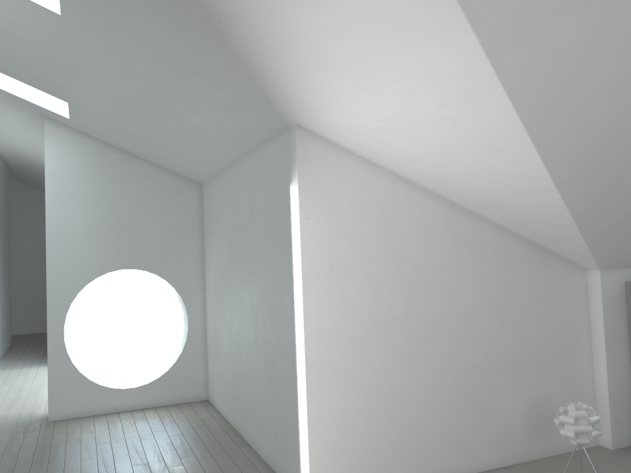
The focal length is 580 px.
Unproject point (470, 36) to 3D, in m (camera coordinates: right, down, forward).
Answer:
(0.64, -0.82, 2.33)

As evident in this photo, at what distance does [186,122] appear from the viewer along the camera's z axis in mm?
4831

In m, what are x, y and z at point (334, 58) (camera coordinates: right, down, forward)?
(0.09, -0.91, 2.89)

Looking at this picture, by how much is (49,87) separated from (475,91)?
4.11 meters

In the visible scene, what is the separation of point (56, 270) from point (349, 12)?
17.0ft

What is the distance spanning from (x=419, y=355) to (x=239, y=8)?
2.74 metres

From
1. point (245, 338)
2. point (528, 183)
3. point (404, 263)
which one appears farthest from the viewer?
point (245, 338)

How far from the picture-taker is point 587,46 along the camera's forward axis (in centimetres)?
252

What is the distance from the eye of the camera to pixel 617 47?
8.44 ft

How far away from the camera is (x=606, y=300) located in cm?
482

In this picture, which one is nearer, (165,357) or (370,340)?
(370,340)

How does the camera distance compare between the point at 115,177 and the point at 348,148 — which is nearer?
the point at 348,148

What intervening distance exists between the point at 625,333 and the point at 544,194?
2.01 m

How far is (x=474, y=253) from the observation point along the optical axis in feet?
14.7

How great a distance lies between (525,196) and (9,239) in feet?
38.5

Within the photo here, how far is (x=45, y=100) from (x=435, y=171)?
4380mm

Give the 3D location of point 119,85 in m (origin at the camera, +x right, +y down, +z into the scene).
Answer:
(-1.54, -1.18, 4.50)

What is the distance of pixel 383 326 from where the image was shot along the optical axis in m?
4.16

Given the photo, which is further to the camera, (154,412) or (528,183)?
(154,412)

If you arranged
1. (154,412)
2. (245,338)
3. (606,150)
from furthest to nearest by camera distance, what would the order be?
(154,412)
(245,338)
(606,150)

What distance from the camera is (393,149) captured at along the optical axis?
3.80 meters

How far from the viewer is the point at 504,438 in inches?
178

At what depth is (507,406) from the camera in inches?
179
